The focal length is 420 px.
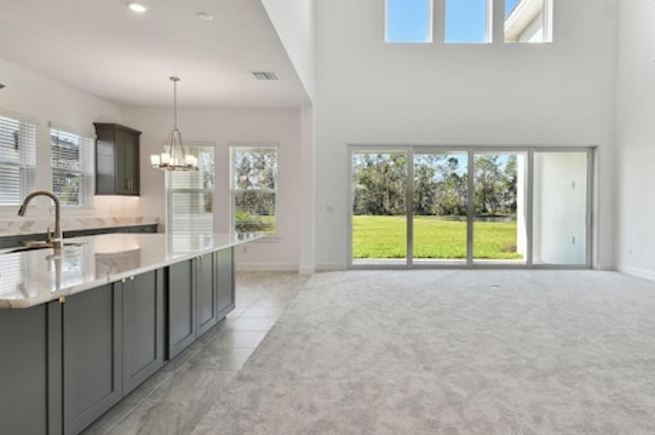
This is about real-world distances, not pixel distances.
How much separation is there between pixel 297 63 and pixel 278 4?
1167 mm

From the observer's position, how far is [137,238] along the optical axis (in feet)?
11.7

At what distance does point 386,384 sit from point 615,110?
7.11 meters

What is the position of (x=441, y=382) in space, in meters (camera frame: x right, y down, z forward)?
(0.75, 1.07, 2.68)

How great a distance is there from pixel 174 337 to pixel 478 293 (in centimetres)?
381

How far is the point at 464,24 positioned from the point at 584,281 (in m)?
4.90

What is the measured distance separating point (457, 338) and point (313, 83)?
513 cm

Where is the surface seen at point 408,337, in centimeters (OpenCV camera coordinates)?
(72, 105, 364)

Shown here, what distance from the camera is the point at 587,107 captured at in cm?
710

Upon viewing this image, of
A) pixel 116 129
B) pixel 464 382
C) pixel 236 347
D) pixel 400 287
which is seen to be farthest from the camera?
pixel 116 129

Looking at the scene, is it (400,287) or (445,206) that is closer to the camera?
(400,287)

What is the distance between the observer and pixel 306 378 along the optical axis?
9.26 ft

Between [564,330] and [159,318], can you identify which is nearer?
[159,318]

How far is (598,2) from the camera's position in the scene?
709cm

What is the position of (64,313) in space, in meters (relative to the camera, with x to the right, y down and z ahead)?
(-1.19, 0.44, 2.04)

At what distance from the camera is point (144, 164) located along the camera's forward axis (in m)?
7.90

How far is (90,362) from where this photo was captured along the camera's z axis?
2.23 meters

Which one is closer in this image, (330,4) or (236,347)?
(236,347)

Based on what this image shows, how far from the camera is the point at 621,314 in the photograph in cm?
420

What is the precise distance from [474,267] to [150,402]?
19.7ft

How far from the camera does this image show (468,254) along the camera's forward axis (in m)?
7.39

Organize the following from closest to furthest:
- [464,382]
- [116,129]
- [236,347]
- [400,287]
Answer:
[464,382]
[236,347]
[400,287]
[116,129]

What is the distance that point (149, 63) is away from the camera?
523cm
